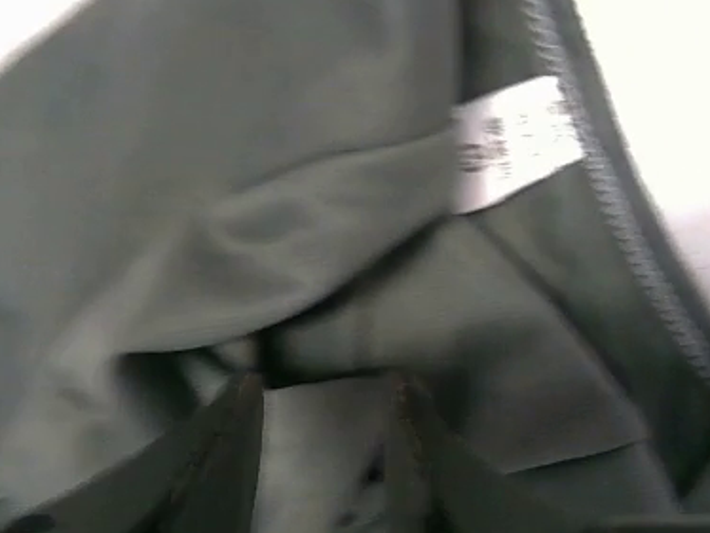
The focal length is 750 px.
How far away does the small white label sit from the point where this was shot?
roughly 17.4 cm
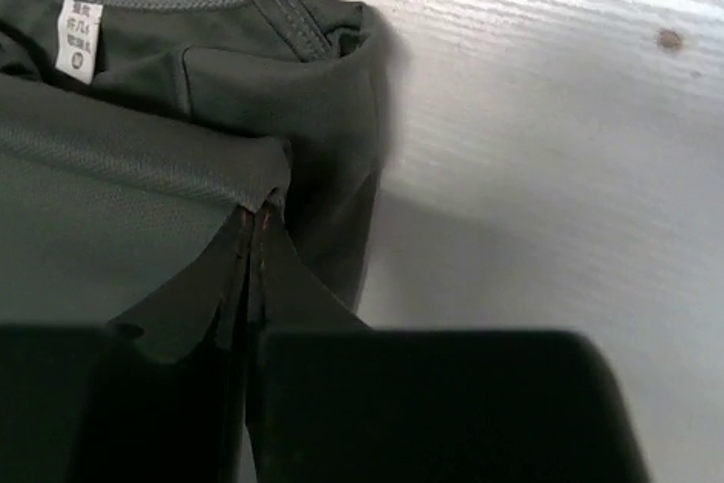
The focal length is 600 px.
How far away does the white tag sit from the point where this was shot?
roughly 23.6 cm
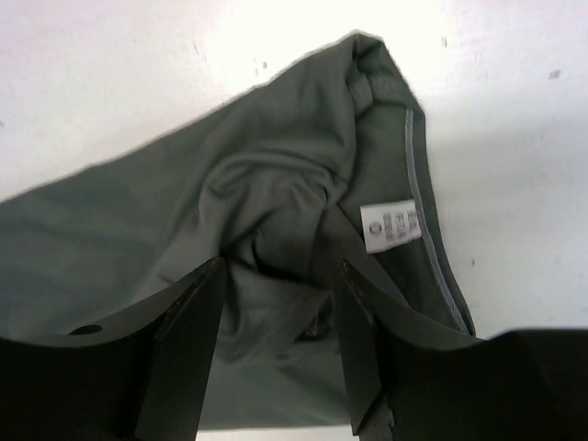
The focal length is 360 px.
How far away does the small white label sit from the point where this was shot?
roughly 20.0 cm
